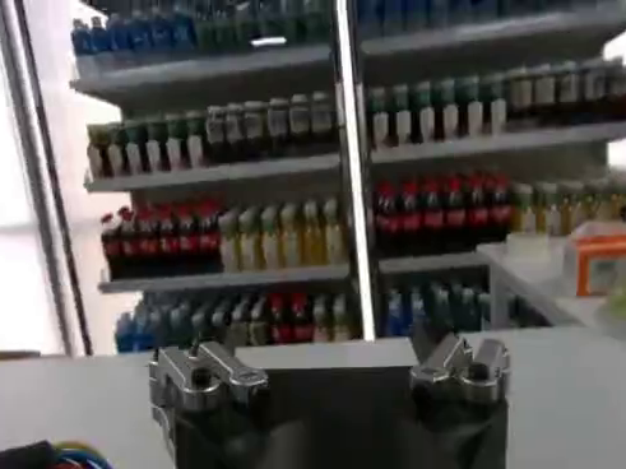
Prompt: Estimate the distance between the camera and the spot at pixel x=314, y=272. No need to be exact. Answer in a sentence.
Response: The spot at pixel x=314, y=272 lies at roughly 5 ft from the camera.

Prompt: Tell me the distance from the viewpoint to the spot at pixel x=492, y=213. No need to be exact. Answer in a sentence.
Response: The scene depth at the spot at pixel x=492, y=213 is 4 ft.

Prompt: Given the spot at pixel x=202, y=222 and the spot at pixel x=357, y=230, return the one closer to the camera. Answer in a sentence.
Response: Looking at the spot at pixel x=202, y=222 and the spot at pixel x=357, y=230, what sits nearer the lens is the spot at pixel x=357, y=230.

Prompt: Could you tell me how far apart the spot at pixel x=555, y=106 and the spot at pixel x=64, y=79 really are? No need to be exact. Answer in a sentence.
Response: The spot at pixel x=555, y=106 and the spot at pixel x=64, y=79 sit about 7 ft from each other.

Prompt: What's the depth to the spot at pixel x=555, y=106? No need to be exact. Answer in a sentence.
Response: From the look of it, the spot at pixel x=555, y=106 is 4 ft from the camera.

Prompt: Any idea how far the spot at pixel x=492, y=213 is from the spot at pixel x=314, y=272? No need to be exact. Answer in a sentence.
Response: The spot at pixel x=314, y=272 lies at a distance from the spot at pixel x=492, y=213 of about 2 ft.

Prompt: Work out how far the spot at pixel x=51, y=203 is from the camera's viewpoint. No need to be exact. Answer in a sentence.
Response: From the lens, the spot at pixel x=51, y=203 is about 7 ft away.

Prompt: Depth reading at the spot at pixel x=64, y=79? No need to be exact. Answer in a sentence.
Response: The spot at pixel x=64, y=79 has a depth from the camera of 7 ft.

